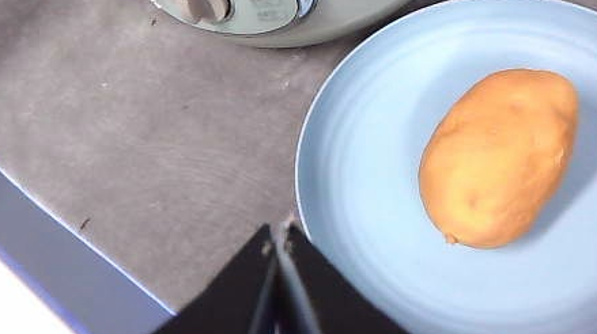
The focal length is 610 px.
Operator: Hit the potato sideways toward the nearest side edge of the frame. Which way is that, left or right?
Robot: Right.
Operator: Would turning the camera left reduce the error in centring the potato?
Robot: No.
